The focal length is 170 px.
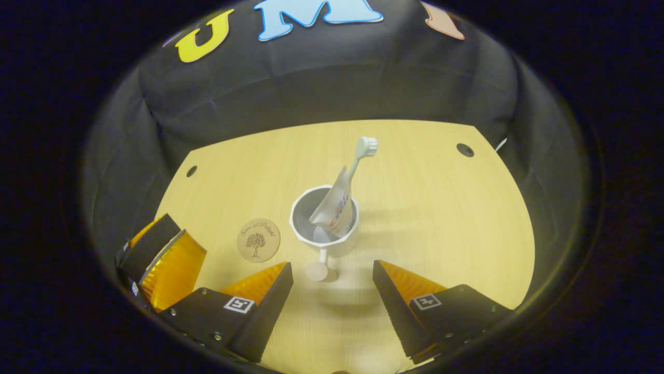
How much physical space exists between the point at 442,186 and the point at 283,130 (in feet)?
1.490

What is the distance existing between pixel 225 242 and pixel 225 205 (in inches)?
3.85

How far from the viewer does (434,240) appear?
218mm

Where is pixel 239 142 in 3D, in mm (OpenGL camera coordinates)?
(-302, 181, -458)

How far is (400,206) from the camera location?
10.40 inches

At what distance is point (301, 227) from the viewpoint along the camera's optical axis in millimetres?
192

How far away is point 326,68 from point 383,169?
1.179ft

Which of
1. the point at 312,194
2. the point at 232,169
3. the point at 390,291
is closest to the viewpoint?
the point at 390,291

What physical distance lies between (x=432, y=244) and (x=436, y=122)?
16.45 inches

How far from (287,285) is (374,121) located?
47.4 cm

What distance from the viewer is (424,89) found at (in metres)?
0.349

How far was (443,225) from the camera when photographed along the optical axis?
0.752 feet

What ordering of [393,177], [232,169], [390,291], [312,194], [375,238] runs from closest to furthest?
1. [390,291]
2. [312,194]
3. [375,238]
4. [393,177]
5. [232,169]

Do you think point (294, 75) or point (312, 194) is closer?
point (312, 194)

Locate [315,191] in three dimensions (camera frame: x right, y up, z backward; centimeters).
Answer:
(-2.0, 0.0, -19.3)

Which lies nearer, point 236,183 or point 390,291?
point 390,291

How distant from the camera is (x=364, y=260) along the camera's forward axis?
22.2 cm

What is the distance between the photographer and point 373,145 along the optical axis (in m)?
0.124

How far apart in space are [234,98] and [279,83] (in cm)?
18.5

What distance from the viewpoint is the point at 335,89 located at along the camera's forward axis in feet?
1.304

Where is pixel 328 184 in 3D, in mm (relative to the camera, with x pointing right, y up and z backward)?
(-8, 16, -316)

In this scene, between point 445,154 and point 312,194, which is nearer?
point 312,194

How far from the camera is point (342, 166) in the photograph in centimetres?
33.7
